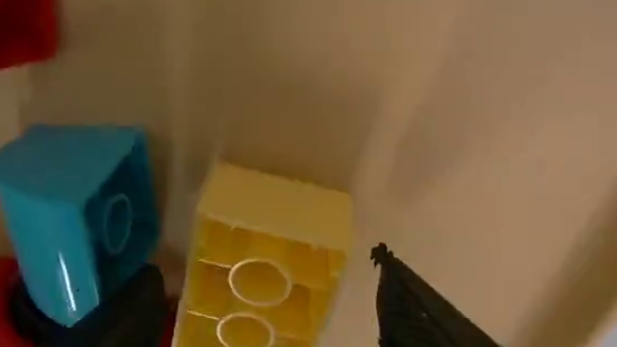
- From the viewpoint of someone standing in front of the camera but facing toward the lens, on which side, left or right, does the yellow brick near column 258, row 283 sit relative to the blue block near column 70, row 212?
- left
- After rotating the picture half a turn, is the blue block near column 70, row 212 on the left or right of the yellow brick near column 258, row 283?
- right
